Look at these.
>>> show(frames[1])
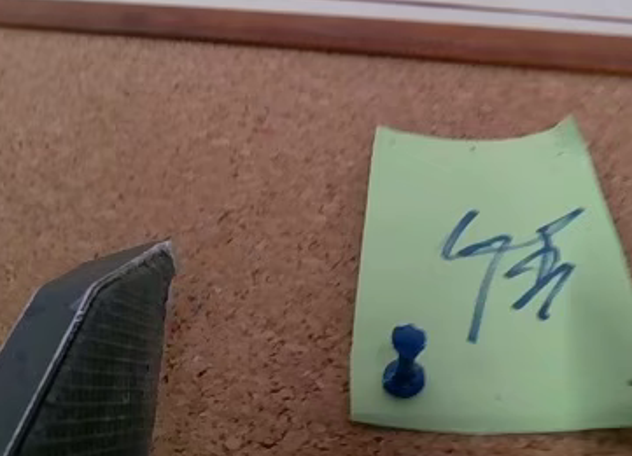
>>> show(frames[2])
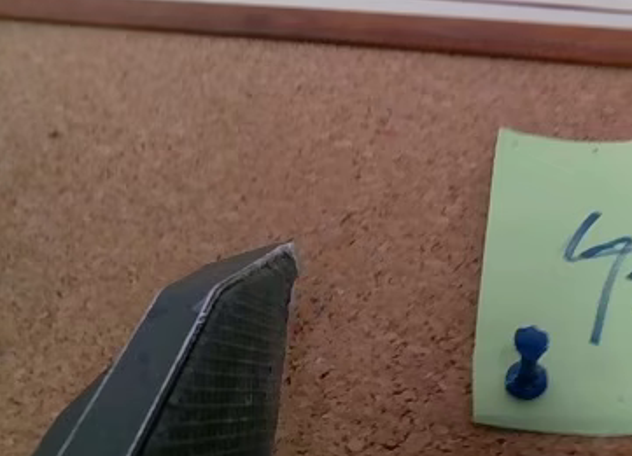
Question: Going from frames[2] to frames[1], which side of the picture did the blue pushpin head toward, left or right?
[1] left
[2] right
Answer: 1

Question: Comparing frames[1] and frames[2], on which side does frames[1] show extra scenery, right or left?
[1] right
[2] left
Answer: 1

